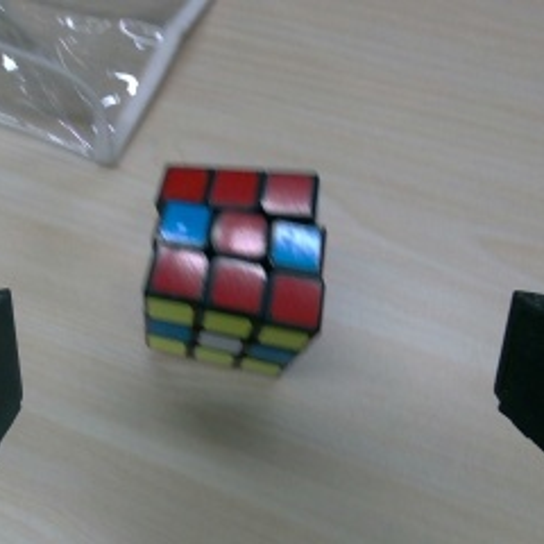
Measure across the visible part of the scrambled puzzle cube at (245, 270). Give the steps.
Real size ≈ 5.4 cm
Endpoints: (151, 266), (321, 275)
Apparent size = √((321 - 151)² + (275 - 266)²) = 170 px
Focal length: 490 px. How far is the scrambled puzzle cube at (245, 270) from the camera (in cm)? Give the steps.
Distance = focal length × real size / apparent size = 490 × 5.4 / 170 = 15.6 cm
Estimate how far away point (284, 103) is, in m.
0.276
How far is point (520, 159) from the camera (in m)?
0.257
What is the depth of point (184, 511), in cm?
17.8
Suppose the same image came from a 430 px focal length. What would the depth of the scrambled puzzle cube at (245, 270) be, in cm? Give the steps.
Distance = focal length × real size / apparent size = 430 × 5.4 / 170 = 13.7 cm
